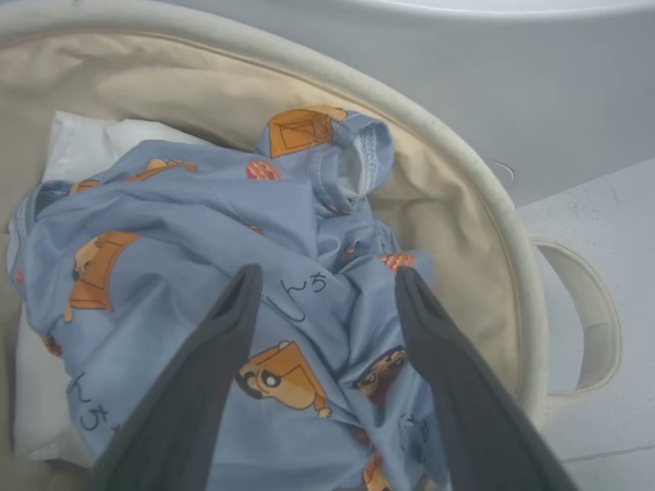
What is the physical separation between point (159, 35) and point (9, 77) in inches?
2.89

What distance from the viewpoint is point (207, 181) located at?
0.130 metres

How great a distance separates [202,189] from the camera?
0.127 metres

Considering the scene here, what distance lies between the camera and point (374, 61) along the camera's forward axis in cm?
16.4

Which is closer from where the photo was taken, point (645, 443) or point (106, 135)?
point (106, 135)

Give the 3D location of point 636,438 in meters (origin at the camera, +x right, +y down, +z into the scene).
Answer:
(0.387, 0.244, 0.392)

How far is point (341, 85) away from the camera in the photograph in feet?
0.494

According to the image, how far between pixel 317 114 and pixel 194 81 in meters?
0.061

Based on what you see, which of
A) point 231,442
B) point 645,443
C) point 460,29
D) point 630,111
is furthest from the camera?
point 645,443

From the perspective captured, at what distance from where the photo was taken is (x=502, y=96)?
0.187m

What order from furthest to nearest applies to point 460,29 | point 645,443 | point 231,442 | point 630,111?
point 645,443
point 630,111
point 460,29
point 231,442

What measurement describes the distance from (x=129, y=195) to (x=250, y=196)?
47mm

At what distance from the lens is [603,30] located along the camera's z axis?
0.448 ft

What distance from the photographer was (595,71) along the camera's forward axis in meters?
0.160

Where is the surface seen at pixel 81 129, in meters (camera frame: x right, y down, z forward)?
(-0.124, -0.058, 0.166)

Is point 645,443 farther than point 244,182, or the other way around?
point 645,443

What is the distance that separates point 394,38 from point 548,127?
0.136m

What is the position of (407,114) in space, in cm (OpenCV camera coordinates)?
(3.8, -6.2, 15.4)

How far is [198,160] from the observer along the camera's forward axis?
0.145 m

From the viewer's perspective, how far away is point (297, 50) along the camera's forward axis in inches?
5.63

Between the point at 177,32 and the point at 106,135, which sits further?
the point at 106,135

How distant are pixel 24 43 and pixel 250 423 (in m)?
0.178

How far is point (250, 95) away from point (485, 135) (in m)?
0.166
